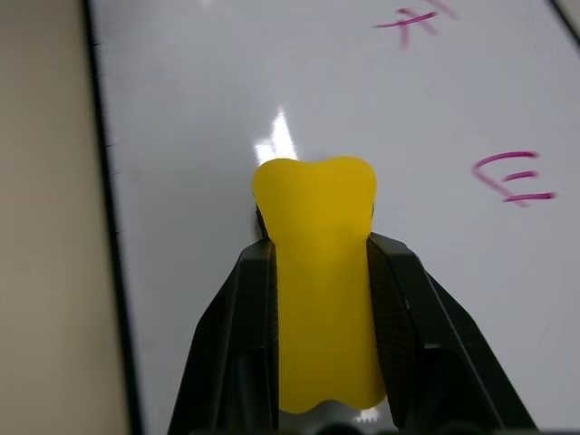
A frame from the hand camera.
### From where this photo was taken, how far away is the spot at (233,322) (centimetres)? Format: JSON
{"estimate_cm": 6.4}

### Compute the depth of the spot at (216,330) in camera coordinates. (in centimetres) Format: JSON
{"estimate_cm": 6.5}

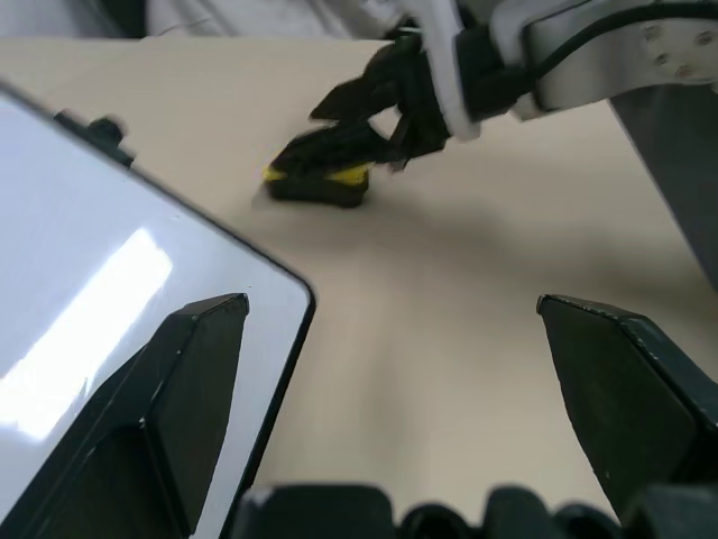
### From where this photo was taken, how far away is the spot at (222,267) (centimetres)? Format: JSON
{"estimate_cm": 19.2}

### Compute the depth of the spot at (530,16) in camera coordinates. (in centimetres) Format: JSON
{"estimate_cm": 20.8}

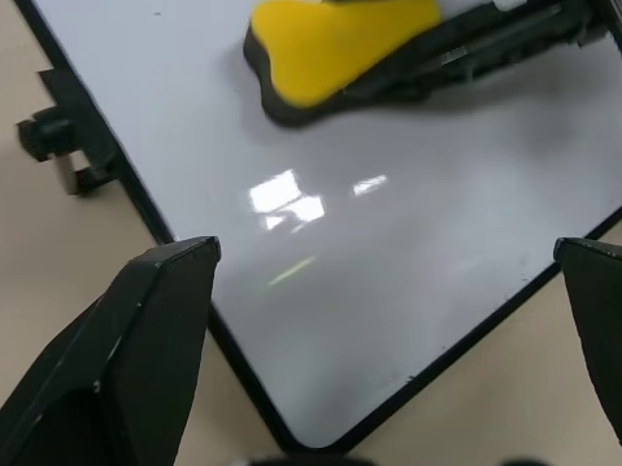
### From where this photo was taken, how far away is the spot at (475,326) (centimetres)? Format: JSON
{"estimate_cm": 16.9}

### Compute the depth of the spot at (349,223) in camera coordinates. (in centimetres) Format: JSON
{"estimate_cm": 16.4}

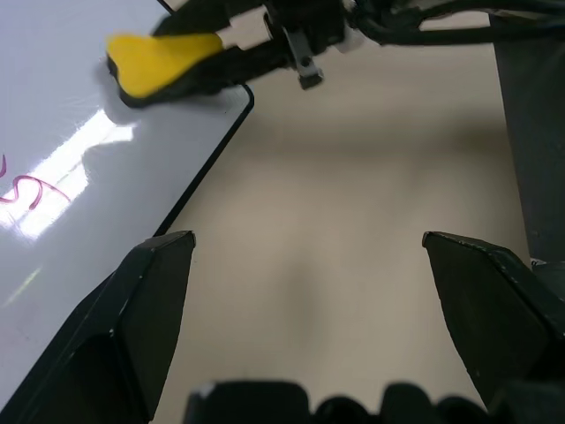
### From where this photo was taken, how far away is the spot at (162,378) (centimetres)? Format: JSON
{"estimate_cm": 7.4}

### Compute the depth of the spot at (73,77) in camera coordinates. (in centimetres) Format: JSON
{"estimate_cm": 18.8}

